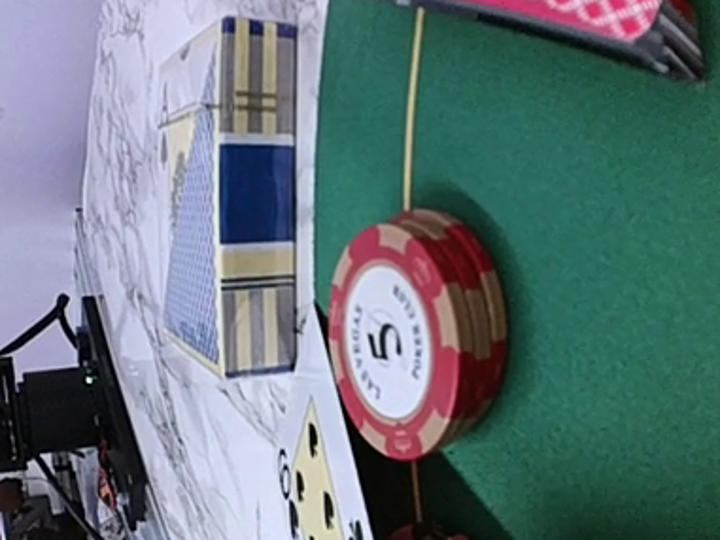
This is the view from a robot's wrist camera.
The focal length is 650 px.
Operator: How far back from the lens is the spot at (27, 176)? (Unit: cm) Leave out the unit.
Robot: 55.4
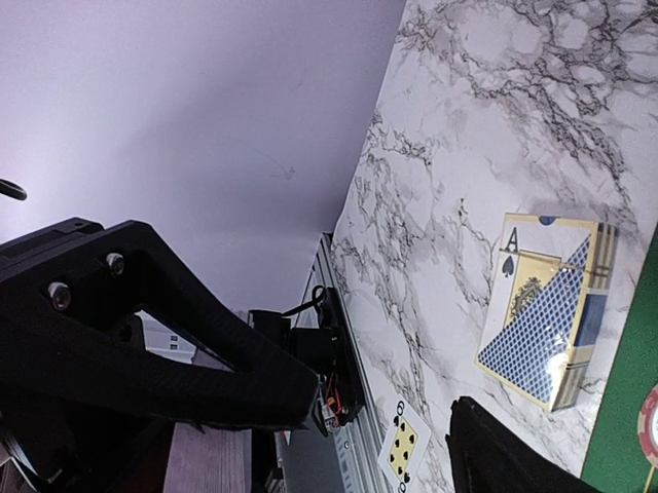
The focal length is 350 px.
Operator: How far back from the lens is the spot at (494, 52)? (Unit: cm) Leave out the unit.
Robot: 22.0
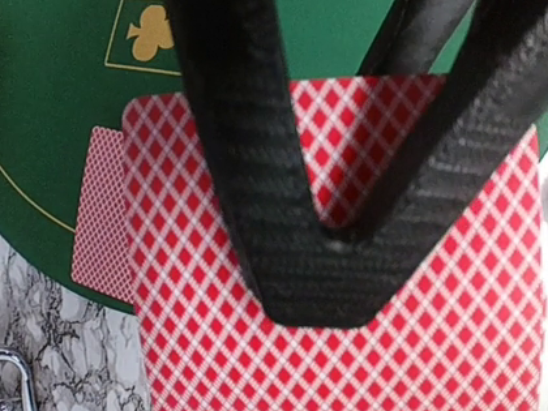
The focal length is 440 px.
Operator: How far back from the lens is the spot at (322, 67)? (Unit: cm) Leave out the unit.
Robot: 20.9
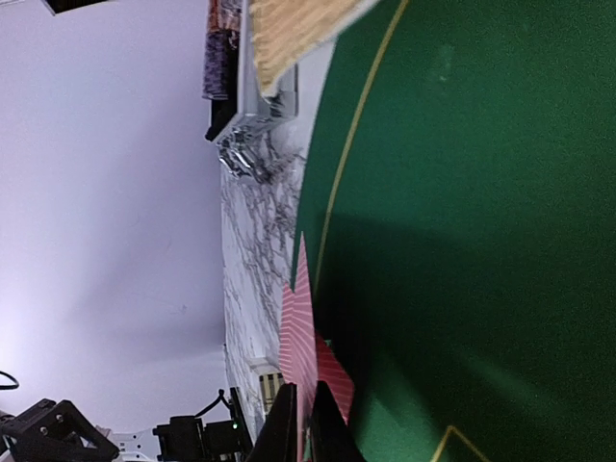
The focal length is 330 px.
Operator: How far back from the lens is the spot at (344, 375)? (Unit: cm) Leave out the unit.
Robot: 11.2
